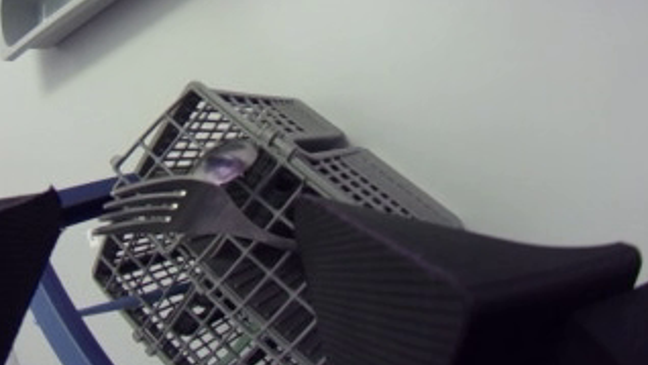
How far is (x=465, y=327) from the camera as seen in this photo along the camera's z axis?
4.6 cm

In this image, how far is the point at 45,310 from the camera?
0.463 feet

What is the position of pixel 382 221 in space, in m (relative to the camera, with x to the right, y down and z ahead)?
(0.010, 0.007, 0.078)

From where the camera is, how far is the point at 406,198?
0.858 feet

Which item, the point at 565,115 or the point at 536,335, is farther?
the point at 565,115

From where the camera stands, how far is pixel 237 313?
0.221 m

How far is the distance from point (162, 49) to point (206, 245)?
22.0cm

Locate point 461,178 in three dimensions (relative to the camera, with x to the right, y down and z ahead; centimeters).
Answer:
(9.0, 0.0, 29.5)

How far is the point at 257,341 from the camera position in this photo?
21.7 cm

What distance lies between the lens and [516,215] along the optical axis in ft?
0.931

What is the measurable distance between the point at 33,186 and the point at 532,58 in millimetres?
512

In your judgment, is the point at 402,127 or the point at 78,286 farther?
the point at 78,286

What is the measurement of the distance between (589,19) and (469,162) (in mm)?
121

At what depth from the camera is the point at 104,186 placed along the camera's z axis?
21.0 cm

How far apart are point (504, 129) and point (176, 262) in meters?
0.210

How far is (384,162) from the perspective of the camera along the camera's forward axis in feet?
1.017

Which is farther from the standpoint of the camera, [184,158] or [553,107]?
[553,107]
